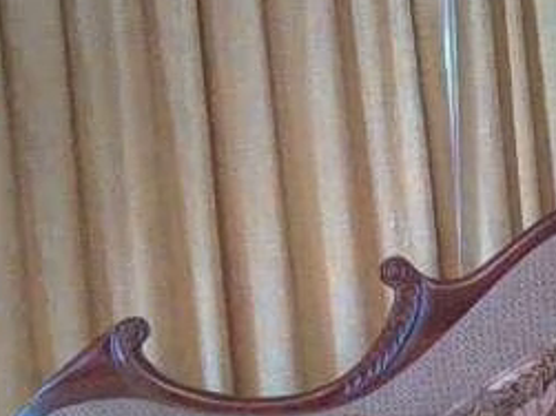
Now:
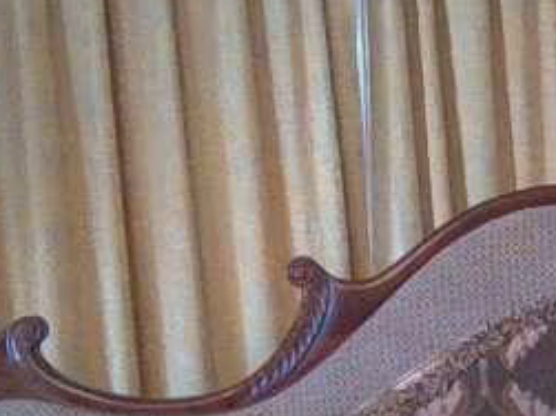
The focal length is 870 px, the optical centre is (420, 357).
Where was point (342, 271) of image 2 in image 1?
[431, 270]
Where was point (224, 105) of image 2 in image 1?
[314, 106]
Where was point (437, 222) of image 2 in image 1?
[527, 220]
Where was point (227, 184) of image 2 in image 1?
[316, 185]
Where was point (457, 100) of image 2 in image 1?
[545, 96]
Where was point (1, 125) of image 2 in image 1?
[101, 131]
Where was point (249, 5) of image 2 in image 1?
[337, 7]
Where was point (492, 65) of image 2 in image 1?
out of view
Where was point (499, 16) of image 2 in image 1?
out of view
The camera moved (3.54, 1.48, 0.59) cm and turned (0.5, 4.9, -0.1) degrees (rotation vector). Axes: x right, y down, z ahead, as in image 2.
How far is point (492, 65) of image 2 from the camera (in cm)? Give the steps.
In image 1: out of view, so can't triangulate
Depth ≈ 224.5 cm
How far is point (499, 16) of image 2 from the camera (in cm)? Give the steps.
In image 1: out of view, so can't triangulate
Depth ≈ 223.5 cm
